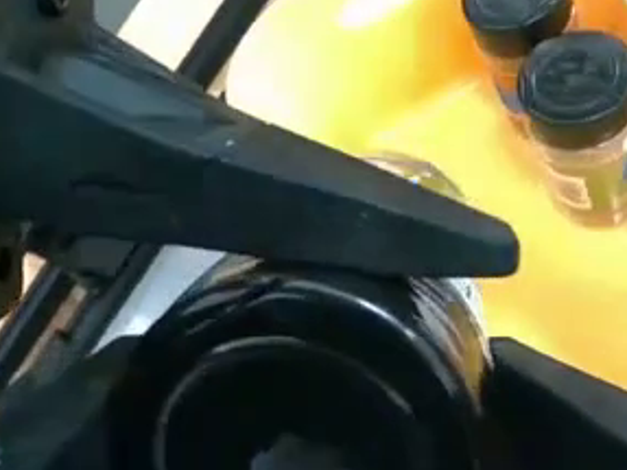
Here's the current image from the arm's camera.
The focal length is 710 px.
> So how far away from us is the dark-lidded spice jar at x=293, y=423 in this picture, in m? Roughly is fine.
0.08 meters
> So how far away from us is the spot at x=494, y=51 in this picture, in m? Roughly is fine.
0.33 meters
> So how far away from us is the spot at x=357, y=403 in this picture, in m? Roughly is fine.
0.08 meters
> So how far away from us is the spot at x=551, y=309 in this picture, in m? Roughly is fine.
0.36 meters
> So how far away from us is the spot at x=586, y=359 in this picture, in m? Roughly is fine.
0.35 meters
